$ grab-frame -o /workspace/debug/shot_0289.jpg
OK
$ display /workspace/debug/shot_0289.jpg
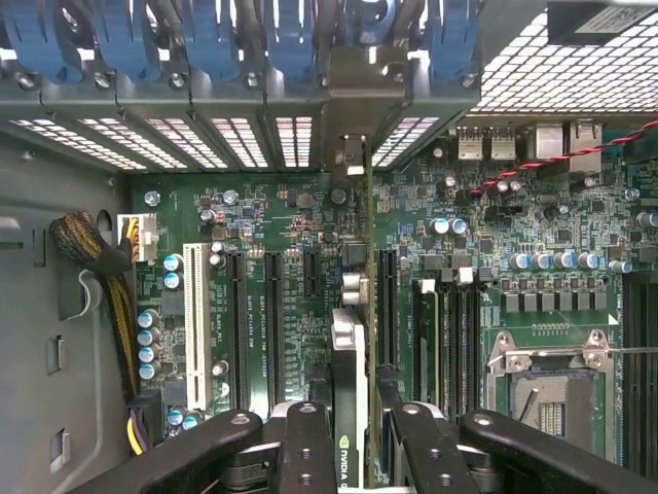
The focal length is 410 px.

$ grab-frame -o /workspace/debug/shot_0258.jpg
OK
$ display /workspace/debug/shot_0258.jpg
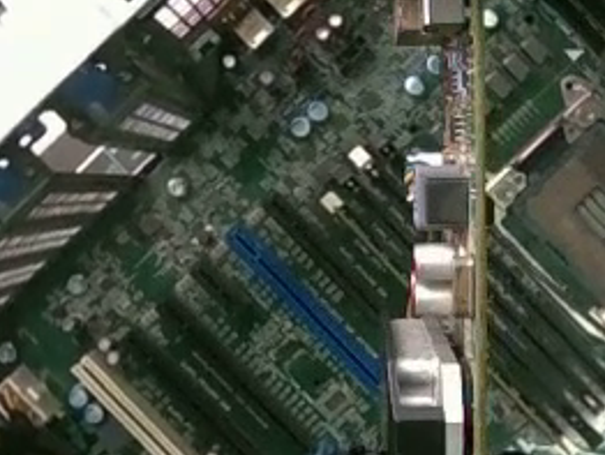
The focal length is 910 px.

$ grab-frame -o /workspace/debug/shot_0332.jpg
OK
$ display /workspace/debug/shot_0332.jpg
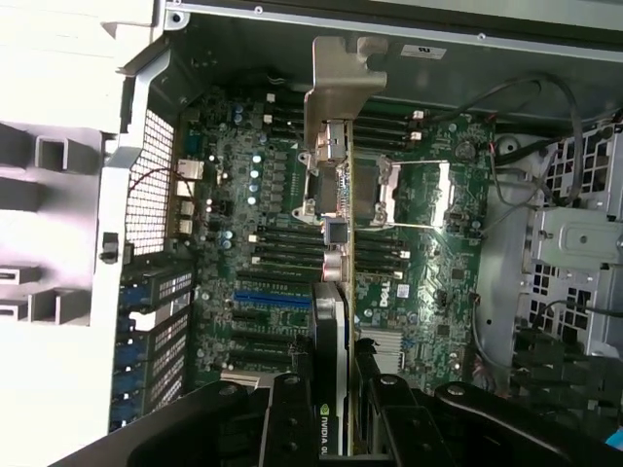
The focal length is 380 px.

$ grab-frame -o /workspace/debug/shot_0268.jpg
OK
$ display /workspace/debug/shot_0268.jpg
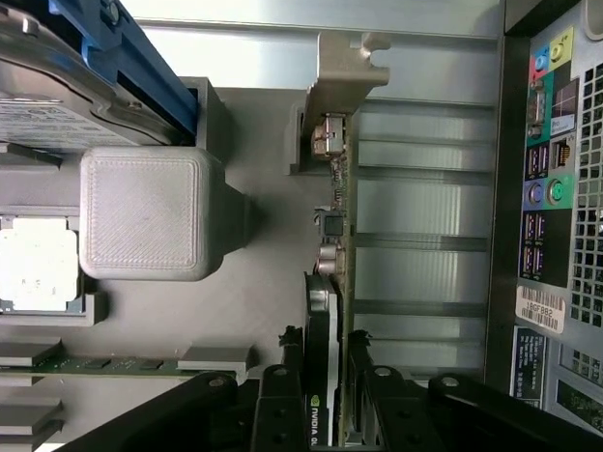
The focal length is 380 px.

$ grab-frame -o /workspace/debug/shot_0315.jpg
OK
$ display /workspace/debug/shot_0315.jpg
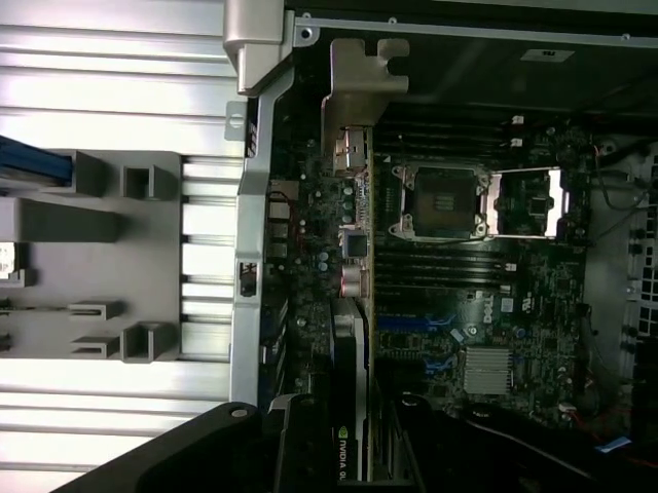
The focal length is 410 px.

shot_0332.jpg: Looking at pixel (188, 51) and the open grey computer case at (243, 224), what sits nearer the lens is pixel (188, 51).
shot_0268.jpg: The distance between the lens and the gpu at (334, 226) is 152 mm.
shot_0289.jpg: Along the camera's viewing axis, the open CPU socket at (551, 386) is 229 mm out.
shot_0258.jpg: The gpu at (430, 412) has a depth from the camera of 135 mm.
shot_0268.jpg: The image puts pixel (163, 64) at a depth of 136 mm.
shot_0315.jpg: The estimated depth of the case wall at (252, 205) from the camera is 234 mm.
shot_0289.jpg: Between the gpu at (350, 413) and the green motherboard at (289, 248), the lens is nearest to the gpu.
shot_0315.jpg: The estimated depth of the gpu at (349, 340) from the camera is 143 mm.
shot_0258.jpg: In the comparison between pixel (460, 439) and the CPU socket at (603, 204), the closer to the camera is pixel (460, 439).
